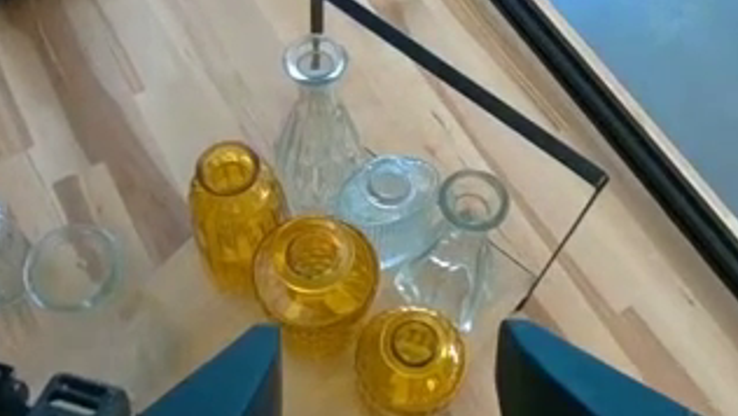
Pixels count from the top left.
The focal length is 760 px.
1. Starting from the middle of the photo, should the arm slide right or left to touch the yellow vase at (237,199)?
left
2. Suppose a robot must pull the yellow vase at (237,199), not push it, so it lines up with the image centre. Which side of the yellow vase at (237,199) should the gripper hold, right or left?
right
